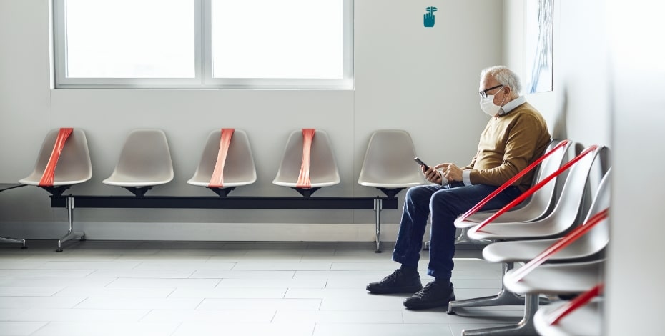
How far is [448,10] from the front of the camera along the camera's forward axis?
4547 millimetres

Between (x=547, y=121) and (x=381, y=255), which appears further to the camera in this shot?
(x=381, y=255)

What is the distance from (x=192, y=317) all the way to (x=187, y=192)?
2082 mm

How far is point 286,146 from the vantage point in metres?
4.53

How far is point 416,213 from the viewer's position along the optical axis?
9.99ft

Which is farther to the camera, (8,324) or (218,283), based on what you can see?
(218,283)

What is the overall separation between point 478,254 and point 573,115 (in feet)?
5.20

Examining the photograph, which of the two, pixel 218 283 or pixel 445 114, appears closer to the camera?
pixel 218 283

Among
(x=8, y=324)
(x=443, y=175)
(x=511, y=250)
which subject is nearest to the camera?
(x=511, y=250)

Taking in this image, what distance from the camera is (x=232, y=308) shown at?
2.85 meters

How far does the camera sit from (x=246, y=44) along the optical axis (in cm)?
479

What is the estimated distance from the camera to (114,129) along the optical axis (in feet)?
15.3

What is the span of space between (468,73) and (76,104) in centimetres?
302

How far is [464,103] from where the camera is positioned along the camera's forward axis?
180 inches

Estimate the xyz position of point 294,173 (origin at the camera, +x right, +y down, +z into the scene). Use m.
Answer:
(-0.29, 0.04, 4.50)

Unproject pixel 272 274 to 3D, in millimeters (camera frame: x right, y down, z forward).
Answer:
(-357, 628, 3561)

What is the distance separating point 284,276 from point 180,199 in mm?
1237

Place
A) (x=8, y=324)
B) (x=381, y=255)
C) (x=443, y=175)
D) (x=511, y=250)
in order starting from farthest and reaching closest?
(x=381, y=255)
(x=443, y=175)
(x=8, y=324)
(x=511, y=250)

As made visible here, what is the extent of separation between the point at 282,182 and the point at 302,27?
4.26 feet

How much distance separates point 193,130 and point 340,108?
1147mm

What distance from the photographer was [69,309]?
111 inches

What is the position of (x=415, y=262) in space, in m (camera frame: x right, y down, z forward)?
(0.42, 0.49, 3.09)

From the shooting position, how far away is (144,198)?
4.38m
